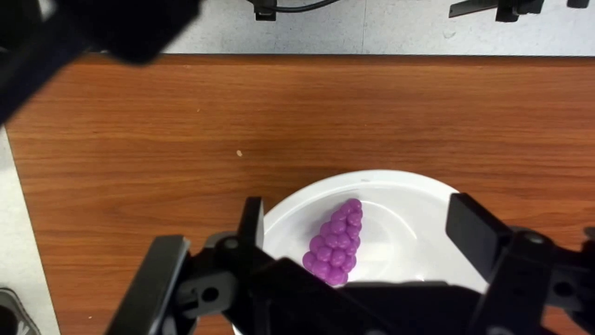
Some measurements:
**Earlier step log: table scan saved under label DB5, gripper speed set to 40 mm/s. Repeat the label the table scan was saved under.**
The table scan was saved under label DB5.

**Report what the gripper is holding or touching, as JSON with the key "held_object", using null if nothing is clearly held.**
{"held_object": null}

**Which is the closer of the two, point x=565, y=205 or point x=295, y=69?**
Point x=295, y=69.

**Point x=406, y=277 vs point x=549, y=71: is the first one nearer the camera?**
No.

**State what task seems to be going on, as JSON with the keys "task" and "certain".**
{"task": "picking up or placing an object at the plate", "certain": false}

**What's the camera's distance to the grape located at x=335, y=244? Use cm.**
~28.1 centimeters.

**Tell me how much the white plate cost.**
Can't tell from the photo.

